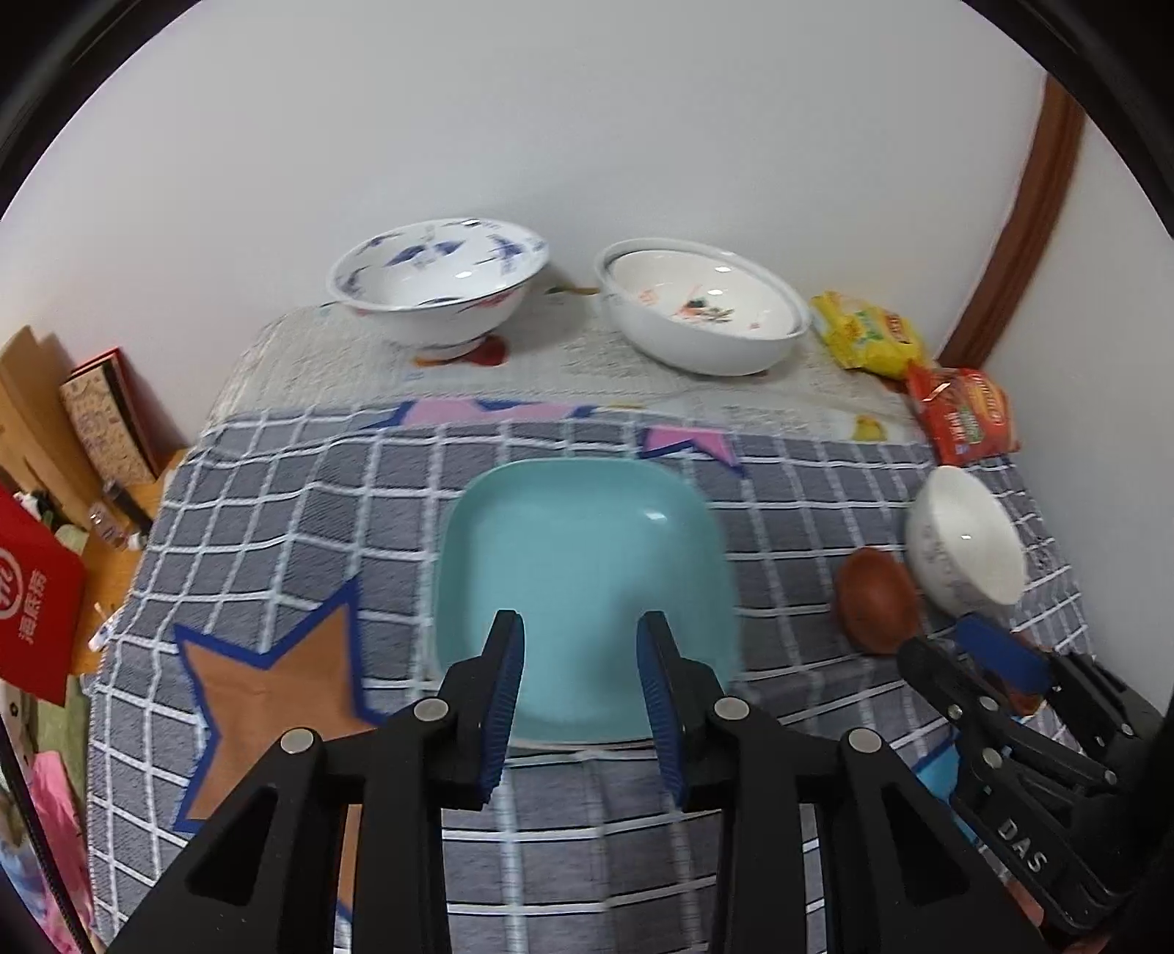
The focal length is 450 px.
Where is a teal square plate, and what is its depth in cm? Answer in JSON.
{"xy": [580, 544], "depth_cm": 24.6}
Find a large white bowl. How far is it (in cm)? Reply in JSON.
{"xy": [695, 306], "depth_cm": 42.7}
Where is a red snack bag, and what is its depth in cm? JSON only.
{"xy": [963, 412], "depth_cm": 33.3}
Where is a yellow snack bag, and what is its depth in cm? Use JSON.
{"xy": [866, 336], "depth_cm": 38.5}
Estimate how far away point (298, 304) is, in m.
0.400
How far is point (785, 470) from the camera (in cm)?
31.7
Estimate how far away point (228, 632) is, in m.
0.183
